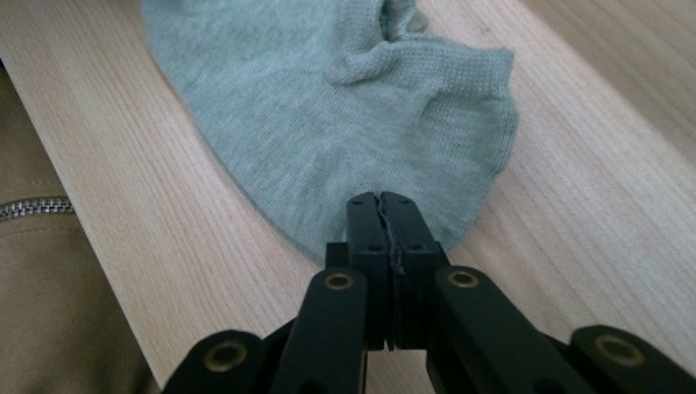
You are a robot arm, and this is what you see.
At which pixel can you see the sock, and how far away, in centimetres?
329,105, 12.3 cm

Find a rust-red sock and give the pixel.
not in frame

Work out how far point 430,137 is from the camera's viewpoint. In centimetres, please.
around 10.8 cm

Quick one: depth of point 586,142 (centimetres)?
around 10.8 cm

